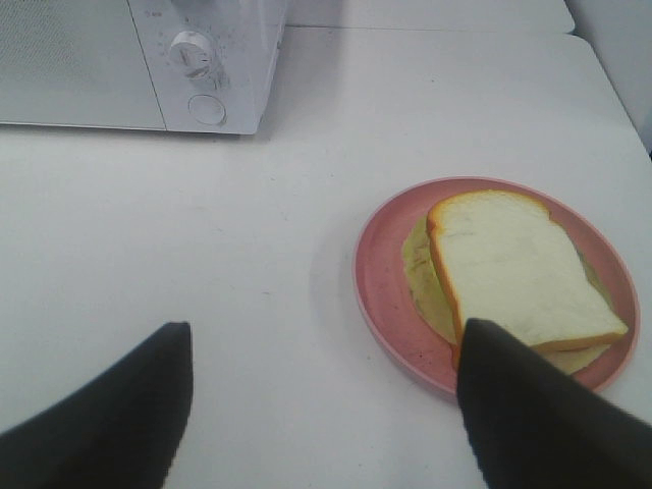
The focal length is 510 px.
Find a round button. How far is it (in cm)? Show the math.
Pixel: (207, 109)
Edges: (189, 110), (225, 110)
Apparent size = 225 − 189 = 36 px
Real size ≈ 3.5 cm
Distance from the camera = focal length × real size / apparent size = 510 × 3.5 / 36 = 49.6 cm
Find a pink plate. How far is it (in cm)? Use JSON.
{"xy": [399, 328], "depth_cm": 38.9}
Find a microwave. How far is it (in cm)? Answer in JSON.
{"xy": [155, 65], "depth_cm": 46.3}
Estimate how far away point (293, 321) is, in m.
0.40
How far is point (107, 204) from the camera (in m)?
0.48
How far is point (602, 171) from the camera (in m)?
0.51
